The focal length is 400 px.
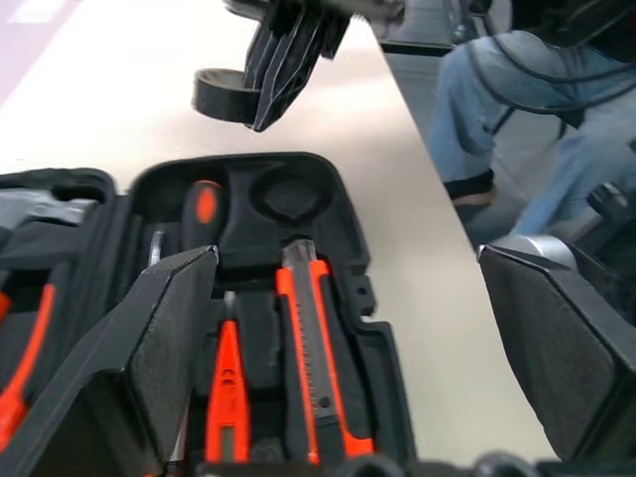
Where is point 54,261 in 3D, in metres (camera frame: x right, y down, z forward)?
(-0.151, 0.013, 0.225)

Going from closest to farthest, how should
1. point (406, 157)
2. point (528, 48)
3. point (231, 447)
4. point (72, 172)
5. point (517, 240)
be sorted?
point (231, 447)
point (72, 172)
point (406, 157)
point (517, 240)
point (528, 48)

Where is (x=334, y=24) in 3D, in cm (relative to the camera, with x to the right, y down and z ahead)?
(0.9, -11.1, 20.4)

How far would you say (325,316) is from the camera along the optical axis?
20.3 cm

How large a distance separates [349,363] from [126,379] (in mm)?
140

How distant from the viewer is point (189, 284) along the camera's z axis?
0.271 ft

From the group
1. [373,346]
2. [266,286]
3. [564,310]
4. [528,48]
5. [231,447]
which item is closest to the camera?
[564,310]

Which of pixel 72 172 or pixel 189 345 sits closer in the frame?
pixel 189 345

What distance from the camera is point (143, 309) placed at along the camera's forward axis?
68 mm

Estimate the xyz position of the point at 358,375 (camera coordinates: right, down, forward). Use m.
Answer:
(0.020, 0.066, 0.188)

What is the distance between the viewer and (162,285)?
2.90 inches

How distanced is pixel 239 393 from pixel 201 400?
20mm

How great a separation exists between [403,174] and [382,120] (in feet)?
0.257

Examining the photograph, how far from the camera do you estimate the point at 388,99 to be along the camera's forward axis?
1.279 feet

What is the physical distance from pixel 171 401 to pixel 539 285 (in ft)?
0.238

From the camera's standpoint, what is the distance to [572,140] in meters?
0.907

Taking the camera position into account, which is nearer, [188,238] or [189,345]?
[189,345]

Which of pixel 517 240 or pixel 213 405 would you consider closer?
pixel 213 405

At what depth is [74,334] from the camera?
0.621 feet

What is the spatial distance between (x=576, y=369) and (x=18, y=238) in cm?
28.0

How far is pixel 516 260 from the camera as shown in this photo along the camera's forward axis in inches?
3.37

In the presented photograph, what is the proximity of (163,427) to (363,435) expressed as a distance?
4.68 inches

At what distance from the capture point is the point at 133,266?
0.226 m
